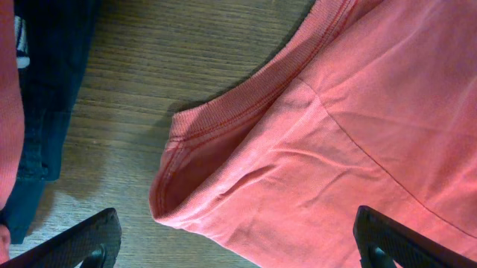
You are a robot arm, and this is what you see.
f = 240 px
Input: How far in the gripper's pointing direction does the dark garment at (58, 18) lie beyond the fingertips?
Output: 5.2 centimetres
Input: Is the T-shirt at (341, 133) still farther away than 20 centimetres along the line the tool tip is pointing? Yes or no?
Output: No
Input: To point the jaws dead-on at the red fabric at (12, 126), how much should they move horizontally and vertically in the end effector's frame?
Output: Left by 9.5 centimetres, up by 3.0 centimetres
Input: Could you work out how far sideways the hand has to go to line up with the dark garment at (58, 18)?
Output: Left by 8.2 centimetres
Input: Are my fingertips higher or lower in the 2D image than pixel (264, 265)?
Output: Higher
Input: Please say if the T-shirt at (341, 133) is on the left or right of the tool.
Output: Right
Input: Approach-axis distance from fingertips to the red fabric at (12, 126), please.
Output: 2.2 centimetres
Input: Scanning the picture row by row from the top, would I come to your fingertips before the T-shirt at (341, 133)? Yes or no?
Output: No
